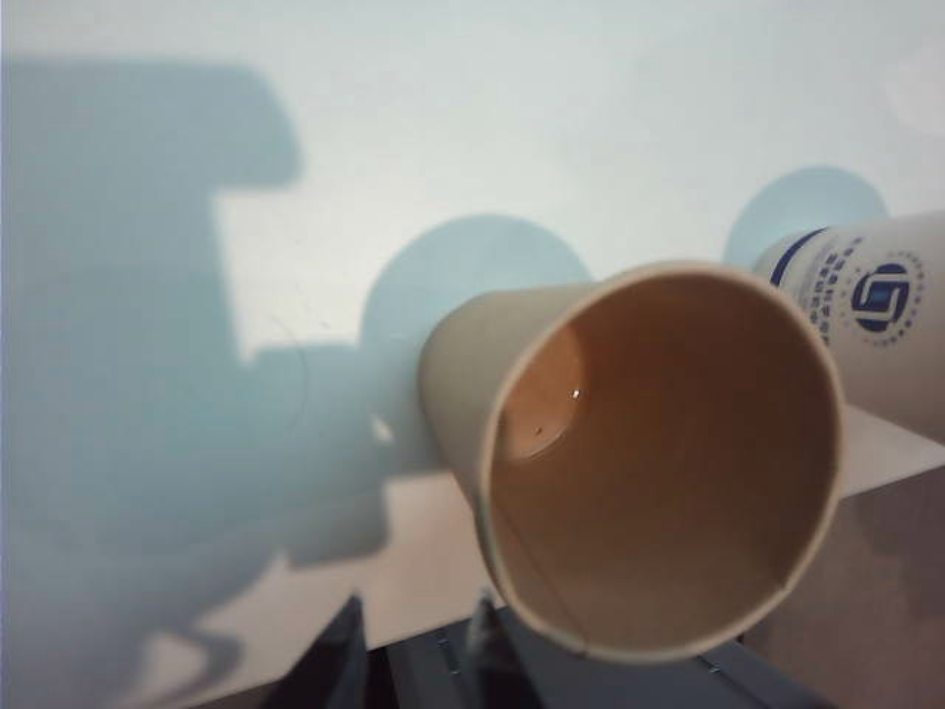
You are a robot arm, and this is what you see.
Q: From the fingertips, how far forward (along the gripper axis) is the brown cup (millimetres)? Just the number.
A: 79
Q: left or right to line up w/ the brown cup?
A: right
